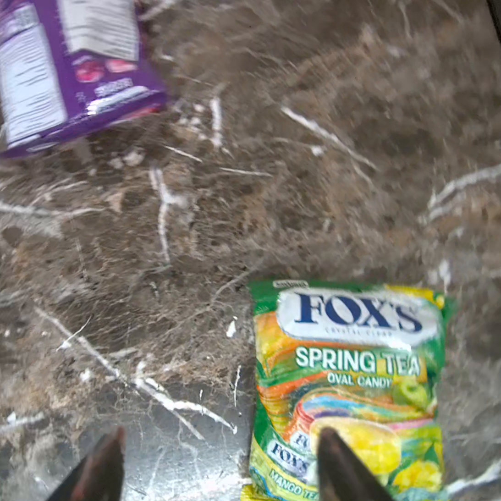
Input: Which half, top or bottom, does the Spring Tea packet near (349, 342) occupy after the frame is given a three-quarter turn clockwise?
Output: Top.
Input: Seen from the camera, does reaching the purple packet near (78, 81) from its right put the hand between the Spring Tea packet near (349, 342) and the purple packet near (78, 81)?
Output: Yes.
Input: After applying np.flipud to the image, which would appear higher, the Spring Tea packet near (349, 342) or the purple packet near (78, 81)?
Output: The Spring Tea packet.
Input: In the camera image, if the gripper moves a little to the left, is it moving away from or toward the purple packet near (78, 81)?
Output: Toward.
